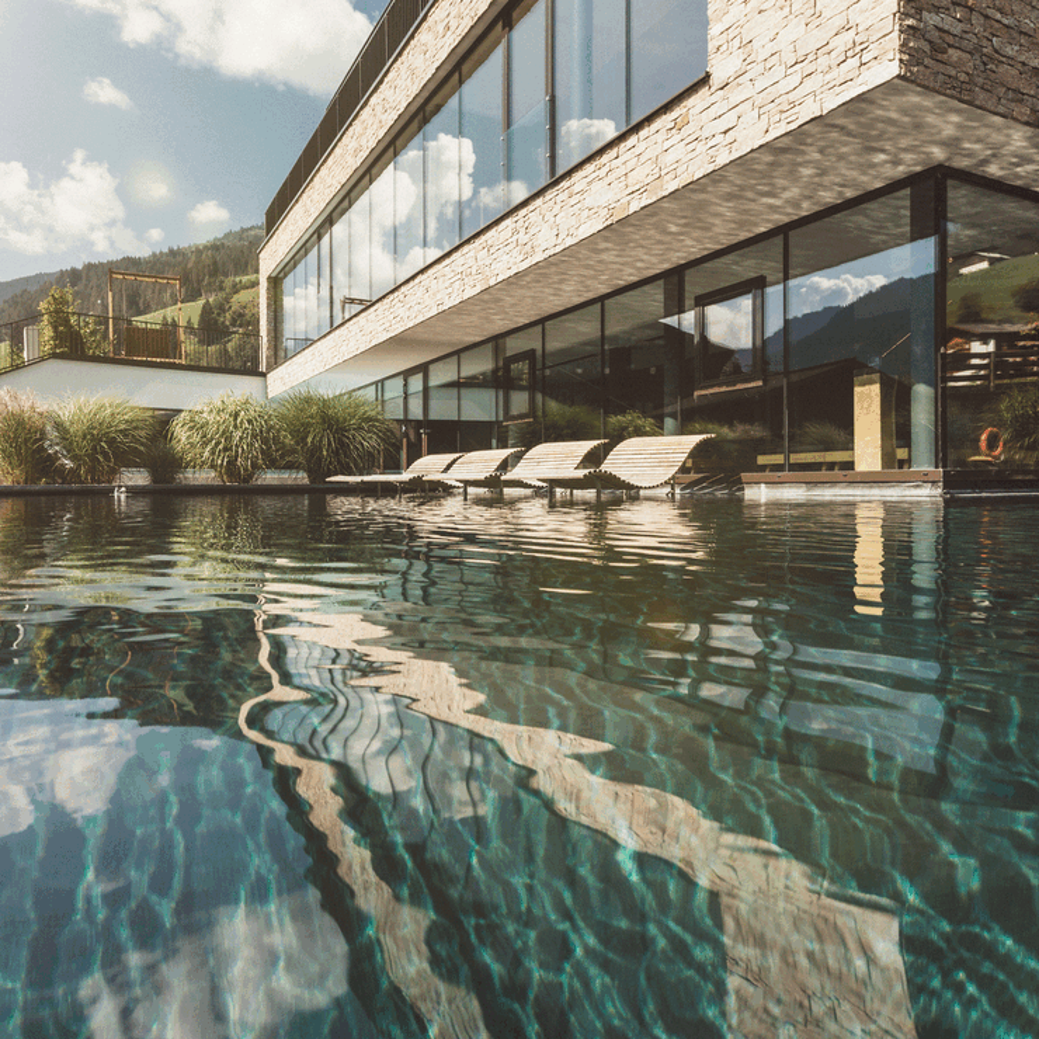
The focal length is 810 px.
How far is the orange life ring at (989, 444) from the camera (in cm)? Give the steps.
Endpoints: (991, 426), (991, 461)
Real span ≈ 35.2 cm
Span in the image = 461 - 426 = 35 px
Distance = focal length × real span / span in the image = 810 × 35.2 / 35 = 814.6 cm
